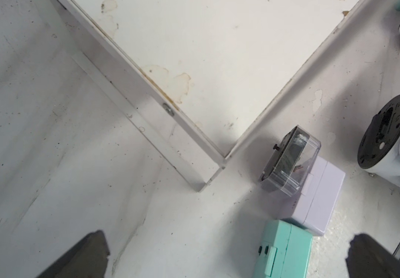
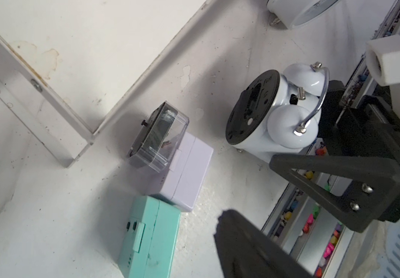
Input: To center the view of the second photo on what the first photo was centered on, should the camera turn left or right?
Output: left
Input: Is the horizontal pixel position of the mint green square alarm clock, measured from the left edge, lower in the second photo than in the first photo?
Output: yes
